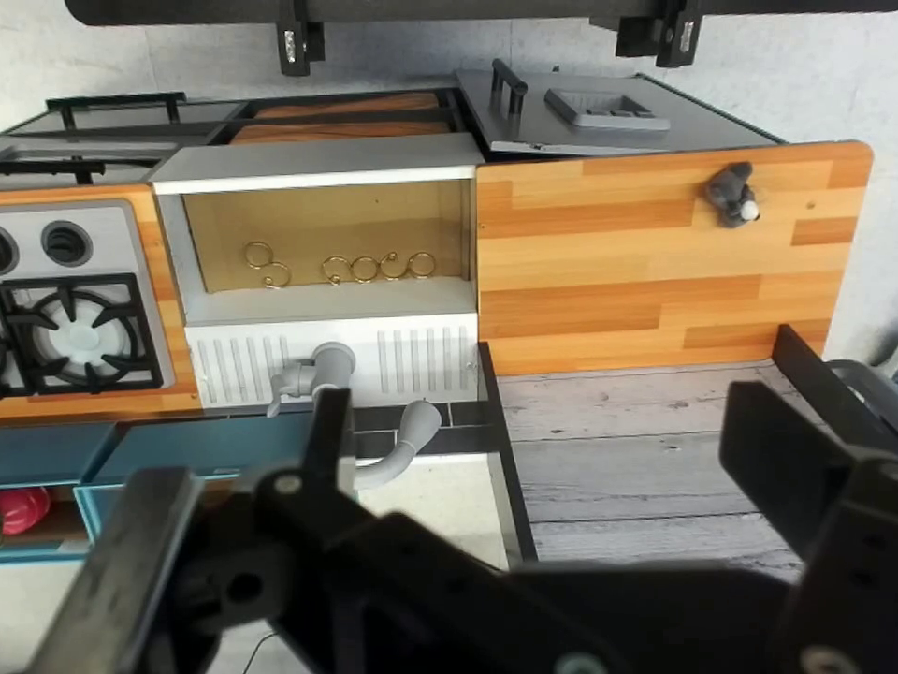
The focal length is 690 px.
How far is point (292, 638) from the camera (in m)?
0.115
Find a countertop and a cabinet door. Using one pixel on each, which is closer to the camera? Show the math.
Countertop: pixel (580, 253), depth ~ 77.2 cm
Cabinet door: pixel (607, 113), depth ~ 86.1 cm
Compare the depths: 77.2 < 86.1
Closer: countertop
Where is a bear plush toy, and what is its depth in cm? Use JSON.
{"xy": [733, 196], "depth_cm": 72.2}
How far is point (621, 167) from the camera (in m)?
0.725
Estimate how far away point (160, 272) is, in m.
0.753
